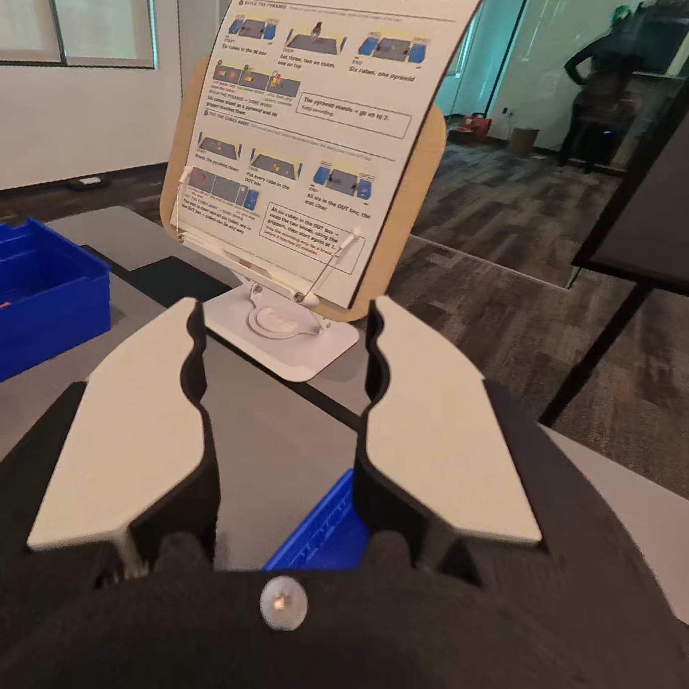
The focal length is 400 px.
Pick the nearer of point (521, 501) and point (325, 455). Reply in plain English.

The nearer one is point (521, 501).

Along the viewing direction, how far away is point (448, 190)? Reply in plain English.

4037 millimeters, roughly.

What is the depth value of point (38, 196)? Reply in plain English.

Around 2427 millimeters.

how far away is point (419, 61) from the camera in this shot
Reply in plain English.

Roughly 373 millimeters from the viewpoint.

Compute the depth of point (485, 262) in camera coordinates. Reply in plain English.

About 2794 millimeters from the camera.

